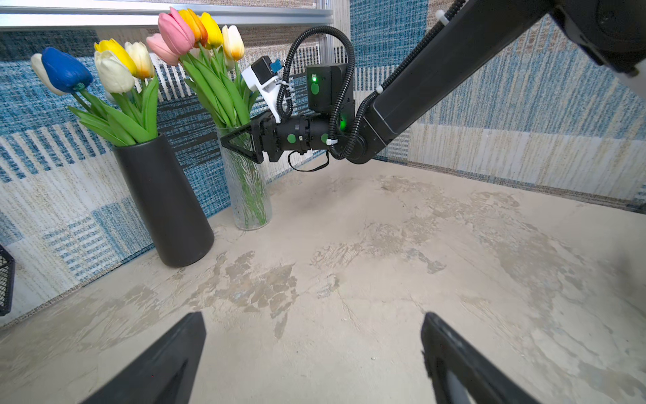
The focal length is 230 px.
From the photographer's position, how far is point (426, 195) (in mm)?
518

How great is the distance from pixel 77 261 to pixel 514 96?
92.9cm

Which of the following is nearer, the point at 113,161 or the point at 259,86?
the point at 259,86

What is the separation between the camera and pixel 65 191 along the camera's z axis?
1.284 feet

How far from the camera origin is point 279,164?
2.360 ft

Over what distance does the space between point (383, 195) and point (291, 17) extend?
47.2cm

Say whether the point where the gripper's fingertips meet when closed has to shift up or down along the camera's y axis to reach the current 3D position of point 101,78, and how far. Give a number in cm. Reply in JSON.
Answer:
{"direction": "up", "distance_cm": 17.6}

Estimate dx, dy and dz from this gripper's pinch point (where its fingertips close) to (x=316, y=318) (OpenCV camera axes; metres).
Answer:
(0.009, 0.106, 0.213)

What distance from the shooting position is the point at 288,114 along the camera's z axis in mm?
380

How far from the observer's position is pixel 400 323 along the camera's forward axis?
288 mm

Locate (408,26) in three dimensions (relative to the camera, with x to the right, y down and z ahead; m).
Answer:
(0.245, -0.391, 0.560)

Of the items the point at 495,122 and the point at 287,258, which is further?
the point at 495,122

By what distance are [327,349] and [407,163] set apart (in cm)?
59.5

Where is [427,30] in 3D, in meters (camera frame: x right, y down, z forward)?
(0.280, -0.366, 0.537)

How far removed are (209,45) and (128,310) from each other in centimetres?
40.2

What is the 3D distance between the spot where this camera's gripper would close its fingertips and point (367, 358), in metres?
0.218

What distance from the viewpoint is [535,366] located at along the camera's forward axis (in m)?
0.235

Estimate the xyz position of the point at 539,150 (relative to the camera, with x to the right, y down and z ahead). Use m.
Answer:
(0.501, -0.091, 0.491)

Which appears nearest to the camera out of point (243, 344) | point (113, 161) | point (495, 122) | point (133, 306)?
point (243, 344)

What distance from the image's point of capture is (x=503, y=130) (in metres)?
0.520

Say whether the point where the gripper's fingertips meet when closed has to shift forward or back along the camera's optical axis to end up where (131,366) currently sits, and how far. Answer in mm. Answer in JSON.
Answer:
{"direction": "back", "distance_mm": 30}

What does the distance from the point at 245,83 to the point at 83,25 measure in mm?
229

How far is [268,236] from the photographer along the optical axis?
0.462 meters

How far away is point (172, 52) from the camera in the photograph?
12.56 inches

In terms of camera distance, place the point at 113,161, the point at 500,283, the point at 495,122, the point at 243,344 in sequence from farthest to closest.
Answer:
the point at 495,122
the point at 113,161
the point at 500,283
the point at 243,344

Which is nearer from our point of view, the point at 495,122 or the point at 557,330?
the point at 557,330

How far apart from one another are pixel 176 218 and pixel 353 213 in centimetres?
33.9
